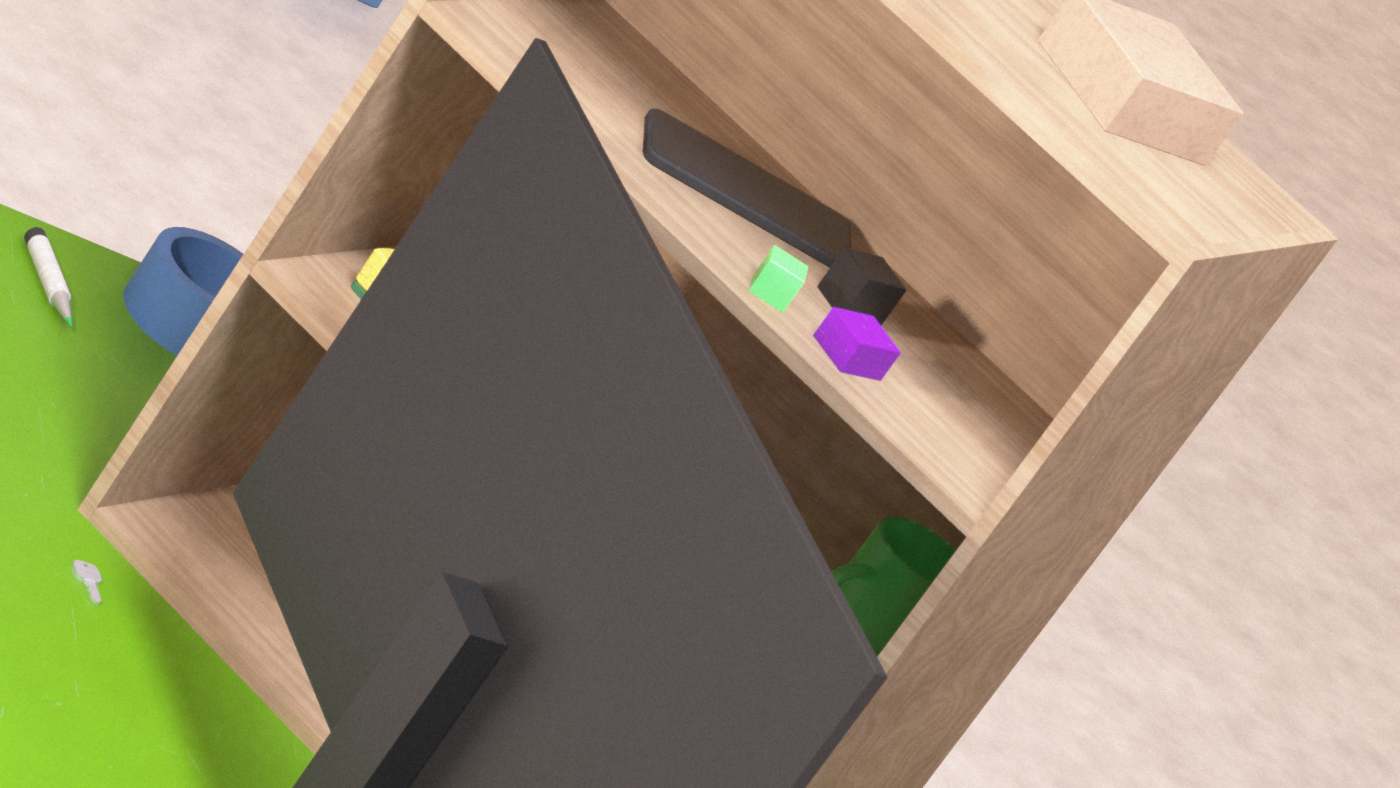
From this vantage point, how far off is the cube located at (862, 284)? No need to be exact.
307 cm
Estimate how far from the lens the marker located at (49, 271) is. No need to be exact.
349 cm
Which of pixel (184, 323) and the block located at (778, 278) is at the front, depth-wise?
The block located at (778, 278)
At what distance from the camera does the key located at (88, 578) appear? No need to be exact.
321 cm
